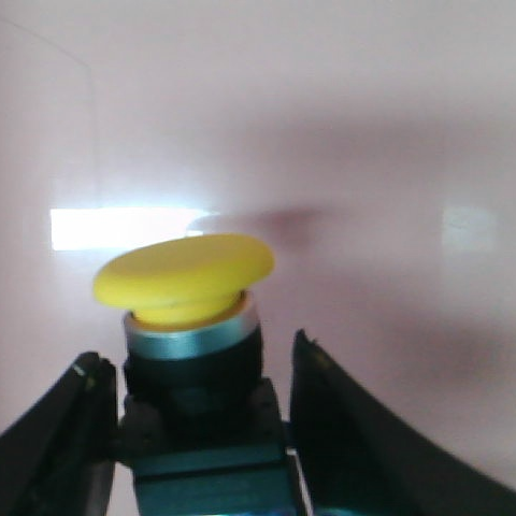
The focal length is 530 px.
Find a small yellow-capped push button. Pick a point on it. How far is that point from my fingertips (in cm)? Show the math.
Where the fingertips would meet: pixel (204, 390), depth ≈ 11.7 cm
Small yellow-capped push button: pixel (176, 284), depth ≈ 10.0 cm
Ahead = object depth - fingertip depth = 10.0 - 11.7 = -1.7 cm
Right of the fingertips ≈ -0.6 cm
Down from the fingertips ≈ -2.5 cm
Straight-line distance = √(ahead² + right² + down²) = √((-1.7)² + (-0.6)² + (-2.5)²) = 3.1 cm
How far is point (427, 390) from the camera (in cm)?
20.3
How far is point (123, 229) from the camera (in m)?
0.208
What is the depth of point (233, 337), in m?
0.102
